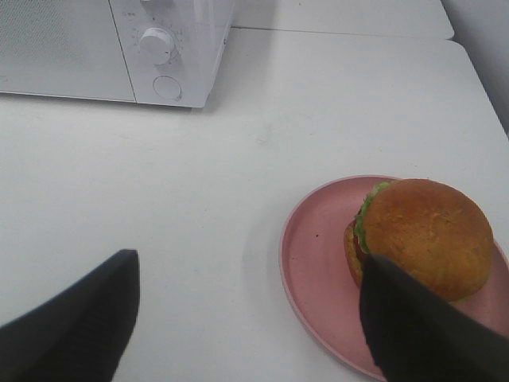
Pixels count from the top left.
For the pink plate seen at x=314, y=246 and the white microwave seen at x=120, y=47, the object farther from the fingertips of the gripper is the white microwave.
From the burger seen at x=421, y=235, the jaws are off to the left as seen in the photo.
the burger seen at x=421, y=235 is the destination; in depth from the camera, the white microwave seen at x=120, y=47 goes closer
The burger seen at x=421, y=235 is the target; the vertical direction the white microwave seen at x=120, y=47 needs to travel in the image is down.
